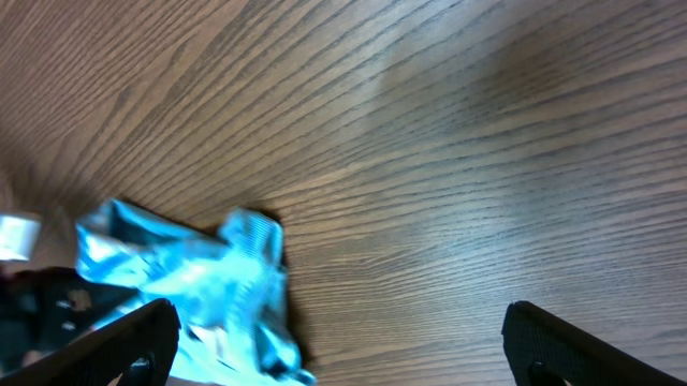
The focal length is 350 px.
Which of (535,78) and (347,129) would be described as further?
(347,129)

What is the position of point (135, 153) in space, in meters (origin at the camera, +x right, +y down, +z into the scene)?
(-0.176, -0.032, 0.298)

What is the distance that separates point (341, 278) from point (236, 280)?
9.1 cm

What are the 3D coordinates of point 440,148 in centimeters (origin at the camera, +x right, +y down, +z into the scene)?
(5.9, -2.5, 20.6)

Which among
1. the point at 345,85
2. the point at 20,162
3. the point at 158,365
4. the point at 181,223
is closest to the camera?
the point at 158,365

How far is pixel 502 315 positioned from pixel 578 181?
0.110 metres

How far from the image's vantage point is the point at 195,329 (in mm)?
306

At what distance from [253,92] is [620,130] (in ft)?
0.686

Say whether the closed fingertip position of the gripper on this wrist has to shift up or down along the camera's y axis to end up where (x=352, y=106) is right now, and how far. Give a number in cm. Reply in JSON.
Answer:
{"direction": "up", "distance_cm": 8.7}

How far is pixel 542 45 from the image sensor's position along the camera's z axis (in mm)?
166

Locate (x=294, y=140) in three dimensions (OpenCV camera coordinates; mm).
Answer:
(-31, -34, 238)

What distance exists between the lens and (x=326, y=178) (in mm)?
243

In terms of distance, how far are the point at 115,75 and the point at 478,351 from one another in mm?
353

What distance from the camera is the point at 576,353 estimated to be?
67 mm

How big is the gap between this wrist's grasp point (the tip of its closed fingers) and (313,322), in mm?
242

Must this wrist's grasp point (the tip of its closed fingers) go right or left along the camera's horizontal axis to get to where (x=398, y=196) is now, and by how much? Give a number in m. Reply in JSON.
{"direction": "right", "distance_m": 0.039}

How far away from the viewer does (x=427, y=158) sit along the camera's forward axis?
0.693ft

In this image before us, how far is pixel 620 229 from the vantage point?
19.2 centimetres

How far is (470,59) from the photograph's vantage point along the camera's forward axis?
17.9 centimetres

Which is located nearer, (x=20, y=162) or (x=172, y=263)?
(x=172, y=263)

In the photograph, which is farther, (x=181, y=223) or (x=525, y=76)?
(x=181, y=223)

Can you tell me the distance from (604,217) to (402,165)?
11.6 centimetres

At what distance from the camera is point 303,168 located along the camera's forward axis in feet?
0.806

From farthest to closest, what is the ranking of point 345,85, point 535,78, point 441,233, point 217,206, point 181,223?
point 181,223 > point 217,206 > point 441,233 > point 345,85 > point 535,78

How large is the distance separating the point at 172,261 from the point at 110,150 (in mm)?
114

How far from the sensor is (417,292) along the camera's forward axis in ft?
0.859

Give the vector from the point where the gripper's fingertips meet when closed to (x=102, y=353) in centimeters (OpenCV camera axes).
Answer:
(-4.5, -0.4, -2.9)
